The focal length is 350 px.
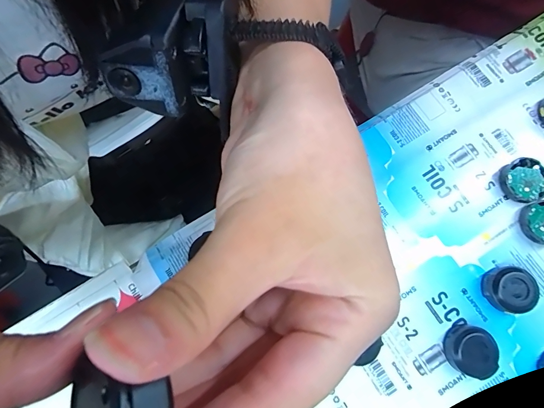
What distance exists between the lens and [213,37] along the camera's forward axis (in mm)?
126

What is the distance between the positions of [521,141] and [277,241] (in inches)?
10.24

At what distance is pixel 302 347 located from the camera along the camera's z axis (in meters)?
0.087

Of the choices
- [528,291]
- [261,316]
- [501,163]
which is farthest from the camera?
[501,163]

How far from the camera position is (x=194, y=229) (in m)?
0.244

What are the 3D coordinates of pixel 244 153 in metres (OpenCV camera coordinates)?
(-0.008, -0.014, 0.095)

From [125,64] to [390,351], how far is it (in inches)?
8.64

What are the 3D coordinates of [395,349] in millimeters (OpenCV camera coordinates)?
(80, 95, 226)

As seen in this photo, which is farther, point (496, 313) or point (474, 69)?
point (474, 69)

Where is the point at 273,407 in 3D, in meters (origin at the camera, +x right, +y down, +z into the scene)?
(0.000, 0.047, 0.080)

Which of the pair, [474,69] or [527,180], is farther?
[474,69]

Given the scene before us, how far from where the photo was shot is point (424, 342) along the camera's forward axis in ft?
0.744

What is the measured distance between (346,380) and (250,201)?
0.183m

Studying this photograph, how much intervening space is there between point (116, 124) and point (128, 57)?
0.594ft

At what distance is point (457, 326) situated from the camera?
227mm

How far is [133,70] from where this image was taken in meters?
0.122

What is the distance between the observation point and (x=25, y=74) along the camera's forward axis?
0.558 ft

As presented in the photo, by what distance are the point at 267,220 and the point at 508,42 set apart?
0.303m

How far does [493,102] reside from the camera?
0.266m

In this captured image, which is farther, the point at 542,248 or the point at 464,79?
the point at 464,79

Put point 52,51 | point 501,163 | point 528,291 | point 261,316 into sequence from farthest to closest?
point 501,163
point 528,291
point 52,51
point 261,316

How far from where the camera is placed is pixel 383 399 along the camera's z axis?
21.9cm

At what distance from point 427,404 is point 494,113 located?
213 mm
